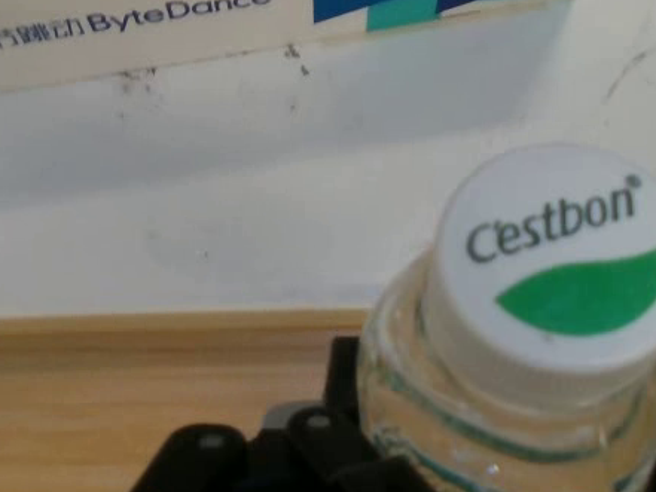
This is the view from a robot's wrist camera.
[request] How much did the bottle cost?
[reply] I can't tell the bottle's price from the photo.
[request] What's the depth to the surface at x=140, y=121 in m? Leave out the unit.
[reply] 0.396
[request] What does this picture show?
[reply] It shows a close view of a capped clear bottle beside black gripper parts, with a wooden surface and a marked white surface behind them.
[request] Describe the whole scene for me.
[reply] A clear bottle with a white and green Cestbon cap stands at the right, seen from above. Black gripper parts are at the bottom, in front of a light wood surface. Behind that is a white surface with some dark marks, and a ByteDance sign or label runs along the top.
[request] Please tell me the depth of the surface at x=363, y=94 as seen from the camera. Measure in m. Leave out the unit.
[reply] 0.398
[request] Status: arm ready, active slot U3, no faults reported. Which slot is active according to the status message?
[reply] The active slot is U3.
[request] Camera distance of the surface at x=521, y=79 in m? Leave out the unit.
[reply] 0.399
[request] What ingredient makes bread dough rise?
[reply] Yeast.
